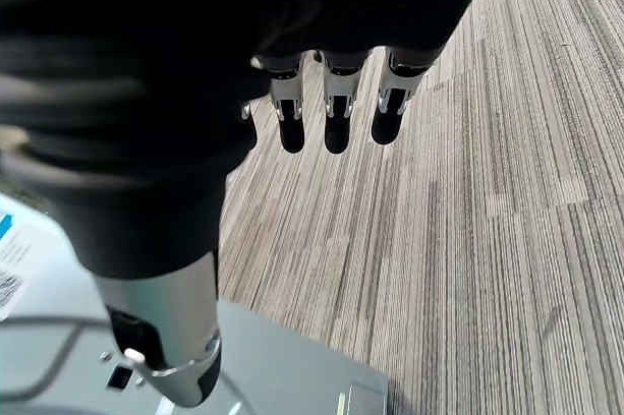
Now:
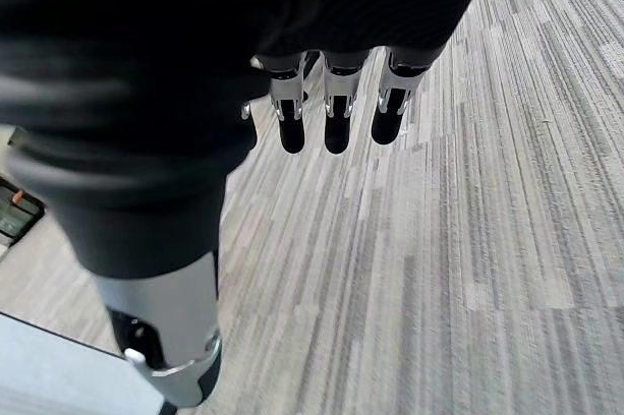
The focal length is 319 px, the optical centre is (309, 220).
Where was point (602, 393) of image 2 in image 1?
[610, 263]
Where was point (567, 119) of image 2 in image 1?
[585, 40]
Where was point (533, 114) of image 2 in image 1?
[553, 39]
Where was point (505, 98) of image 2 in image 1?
[525, 28]
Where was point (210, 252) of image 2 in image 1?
on the gripper
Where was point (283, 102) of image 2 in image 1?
on the gripper
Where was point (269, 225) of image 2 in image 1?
[297, 176]
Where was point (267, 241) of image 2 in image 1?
[296, 190]
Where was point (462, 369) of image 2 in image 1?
[484, 264]
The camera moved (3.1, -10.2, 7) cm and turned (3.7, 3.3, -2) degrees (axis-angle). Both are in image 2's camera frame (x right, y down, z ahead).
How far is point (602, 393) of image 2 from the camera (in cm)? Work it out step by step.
Same point in image 1: (610, 263)
Lens distortion: small
Corrected for the turn = (610, 263) rotated by (-3.7, -3.3, 2) degrees = (578, 291)
Disparity in y = 291 − 393 = -102 px
Pixels from centre = 291 − 220 = 71 px
Depth = (focal length × move down − pixels from centre × move ahead) / disparity = (319 × (-10.2) − 71 × 7) / (-102) = (-3253.8 − 497) / (-102) = -3750.8 / (-102) = 36.8 cm
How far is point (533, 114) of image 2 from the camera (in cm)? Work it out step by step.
Same point in image 1: (553, 39)
Lens distortion: small
Corrected for the turn = (553, 39) rotated by (-3.7, -3.3, 2) degrees = (523, 79)
Disparity in y = 79 − 114 = -35 px
Pixels from centre = 79 − 220 = -141 px
Depth = (focal length × move down − pixels from centre × move ahead) / disparity = (319 × (-10.2) − (-141) × 7) / (-35) = (-3253.8 − (-987)) / (-35) = -2266.8 / (-35) = 64.8 cm
